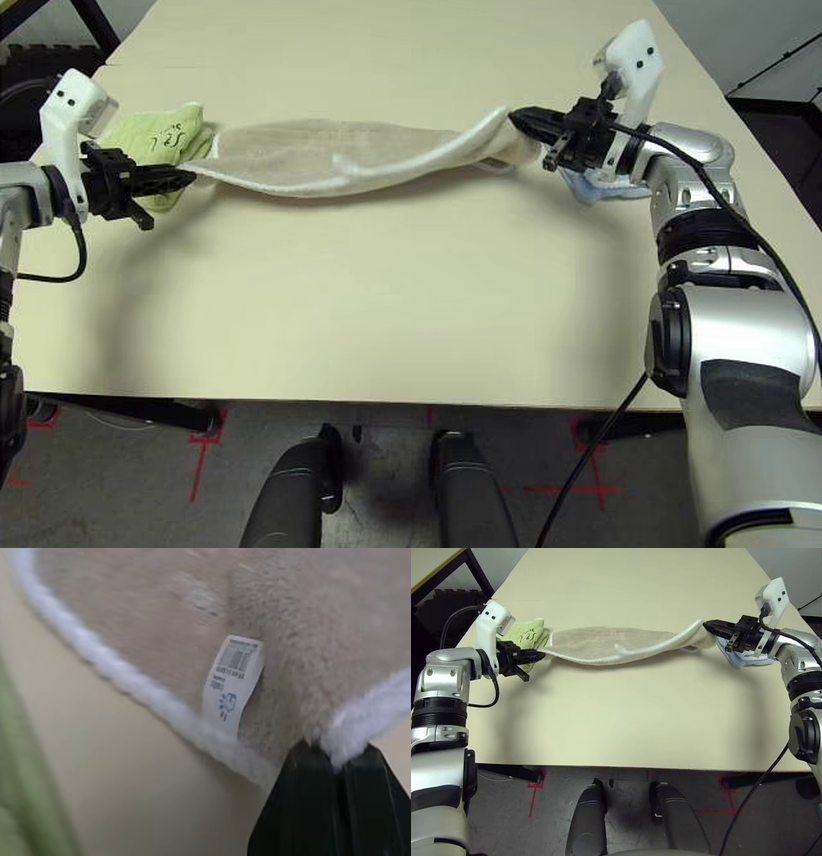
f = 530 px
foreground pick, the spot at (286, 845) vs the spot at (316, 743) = the spot at (286, 845)
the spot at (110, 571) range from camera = 20.1 centimeters
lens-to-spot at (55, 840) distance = 19.0 centimeters
